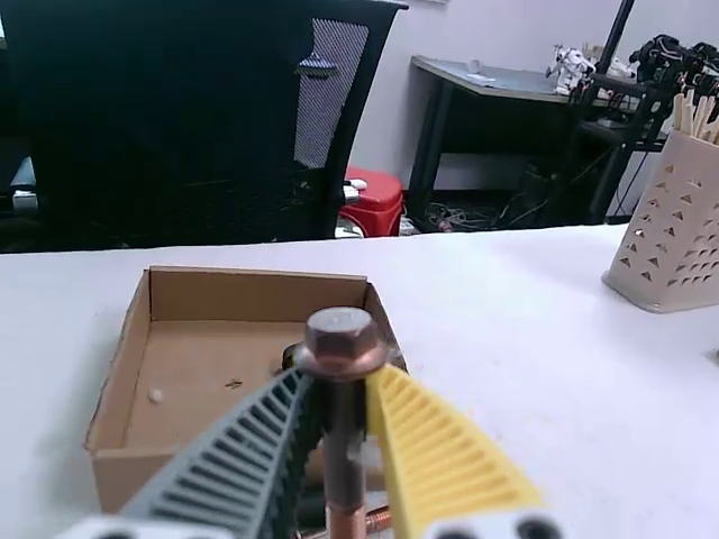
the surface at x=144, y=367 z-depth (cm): 38.4
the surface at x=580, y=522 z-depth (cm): 32.8
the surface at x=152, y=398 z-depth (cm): 35.8
